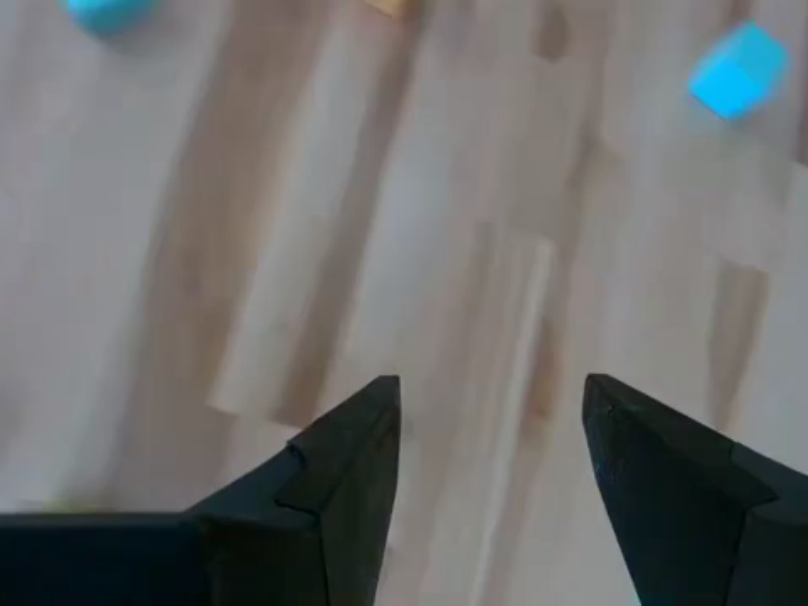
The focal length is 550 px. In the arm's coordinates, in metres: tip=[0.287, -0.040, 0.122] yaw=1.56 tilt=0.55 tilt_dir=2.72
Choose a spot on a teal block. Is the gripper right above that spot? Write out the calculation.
Teal block: at (736, 73)
Spot straight below the gripper: (400, 397)
Error right in the image: about 0.168 m
Error up in the image: about 0.163 m
Image right, in the arm's axes = (cos(yaw), sin(yaw)) = (cos(1.56), sin(1.56)) = (0.011, 1.000)
Image up, in the arm's axes = (-sin(yaw), cos(yaw)) = (-1.000, 0.011)
Move = error right * image right + error up * image up = 0.168 * (0.011, 1.000) + 0.163 * (-1.000, 0.011) = (-0.161, 0.170) m
Goal = tip + move = (0.287, -0.040) + (-0.161, 0.170) = (0.126, 0.130) m
Length of the move = sqrt((-0.161)^2 + 0.170^2) = 0.234 m
Lined up (within 0.02 m)? 0.234 >= 0.02, so no
